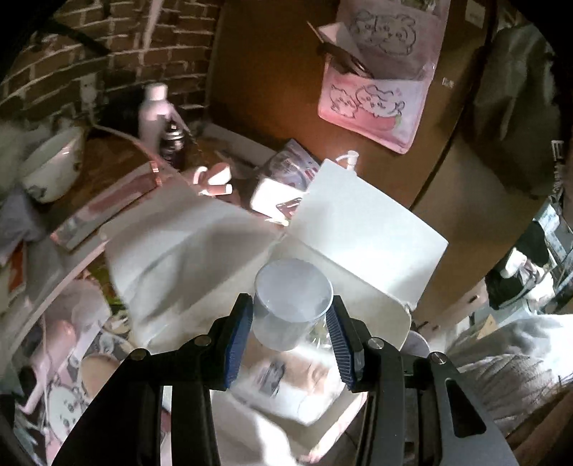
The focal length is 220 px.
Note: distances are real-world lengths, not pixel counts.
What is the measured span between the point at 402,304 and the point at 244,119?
0.53 metres

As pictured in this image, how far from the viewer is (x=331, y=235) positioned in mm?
178

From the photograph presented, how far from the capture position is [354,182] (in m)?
0.16

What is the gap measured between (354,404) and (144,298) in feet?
0.56

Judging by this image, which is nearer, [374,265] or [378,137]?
[374,265]

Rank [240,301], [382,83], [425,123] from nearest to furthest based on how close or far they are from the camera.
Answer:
[240,301]
[382,83]
[425,123]

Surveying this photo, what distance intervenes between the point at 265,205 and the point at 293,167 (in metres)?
0.12

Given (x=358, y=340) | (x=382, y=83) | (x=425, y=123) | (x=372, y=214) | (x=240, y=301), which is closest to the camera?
(x=358, y=340)

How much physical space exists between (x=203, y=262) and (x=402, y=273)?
0.535ft

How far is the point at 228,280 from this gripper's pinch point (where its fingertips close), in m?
0.05

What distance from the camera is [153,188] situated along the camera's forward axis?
24.6cm

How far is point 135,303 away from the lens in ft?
0.43

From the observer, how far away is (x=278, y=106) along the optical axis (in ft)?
1.38

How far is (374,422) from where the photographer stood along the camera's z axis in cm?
4.1

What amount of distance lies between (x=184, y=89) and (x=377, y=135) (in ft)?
1.73

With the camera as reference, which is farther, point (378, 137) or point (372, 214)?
point (378, 137)

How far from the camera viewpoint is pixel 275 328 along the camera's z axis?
109 mm

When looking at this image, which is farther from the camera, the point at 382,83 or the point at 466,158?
the point at 466,158

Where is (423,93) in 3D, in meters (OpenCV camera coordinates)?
(0.216, -0.237, 0.235)

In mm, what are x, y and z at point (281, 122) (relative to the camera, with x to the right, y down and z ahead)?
(-10, -274, 439)

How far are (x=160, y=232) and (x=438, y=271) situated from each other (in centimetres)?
61.8

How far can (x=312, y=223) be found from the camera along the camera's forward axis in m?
0.18

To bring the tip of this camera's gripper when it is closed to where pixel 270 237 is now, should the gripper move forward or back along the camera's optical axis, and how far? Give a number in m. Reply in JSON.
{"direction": "forward", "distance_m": 0.055}

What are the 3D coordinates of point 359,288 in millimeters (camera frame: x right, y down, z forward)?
(66, 39, 187)

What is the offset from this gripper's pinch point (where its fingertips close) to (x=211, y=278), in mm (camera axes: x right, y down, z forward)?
(-56, -10, 26)

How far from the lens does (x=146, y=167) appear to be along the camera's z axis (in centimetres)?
22.3

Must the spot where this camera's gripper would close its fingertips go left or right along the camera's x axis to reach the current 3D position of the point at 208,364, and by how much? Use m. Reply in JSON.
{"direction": "left", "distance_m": 0.027}
